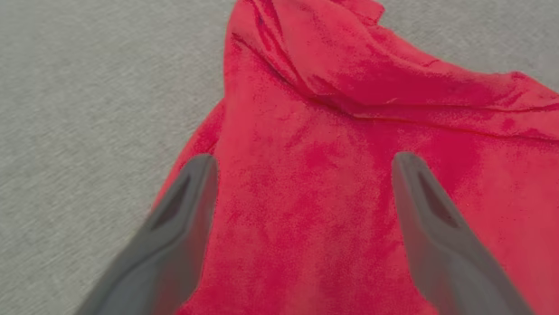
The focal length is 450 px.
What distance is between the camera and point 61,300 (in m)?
0.214

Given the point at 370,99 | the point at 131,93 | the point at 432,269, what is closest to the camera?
the point at 432,269

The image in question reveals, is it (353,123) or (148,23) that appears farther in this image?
(148,23)

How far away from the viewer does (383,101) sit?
23.2cm

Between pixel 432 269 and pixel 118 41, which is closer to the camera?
pixel 432 269

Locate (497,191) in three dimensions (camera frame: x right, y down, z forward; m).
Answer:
(0.116, 0.018, 0.227)

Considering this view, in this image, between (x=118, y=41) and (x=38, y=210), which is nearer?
(x=38, y=210)

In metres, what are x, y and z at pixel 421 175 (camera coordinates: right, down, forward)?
(0.030, 0.004, 0.093)

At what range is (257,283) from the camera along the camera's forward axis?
0.687 ft

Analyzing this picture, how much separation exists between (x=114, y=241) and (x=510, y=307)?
0.662 ft

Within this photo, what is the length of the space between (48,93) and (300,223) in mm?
176

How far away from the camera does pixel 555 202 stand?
8.70 inches

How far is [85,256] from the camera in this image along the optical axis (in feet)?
0.736

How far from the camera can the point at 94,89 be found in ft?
0.917

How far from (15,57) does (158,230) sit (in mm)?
278

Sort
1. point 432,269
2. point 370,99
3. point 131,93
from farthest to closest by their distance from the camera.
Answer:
point 131,93, point 370,99, point 432,269

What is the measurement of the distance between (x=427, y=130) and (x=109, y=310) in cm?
21.1

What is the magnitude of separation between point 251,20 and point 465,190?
14.8cm

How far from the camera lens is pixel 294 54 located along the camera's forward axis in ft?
0.730

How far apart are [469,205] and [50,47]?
0.923 ft

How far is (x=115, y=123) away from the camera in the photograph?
26.4 centimetres

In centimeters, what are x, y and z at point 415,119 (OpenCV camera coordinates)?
(7.7, -2.1, 24.6)

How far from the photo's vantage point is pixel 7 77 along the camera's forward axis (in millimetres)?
291
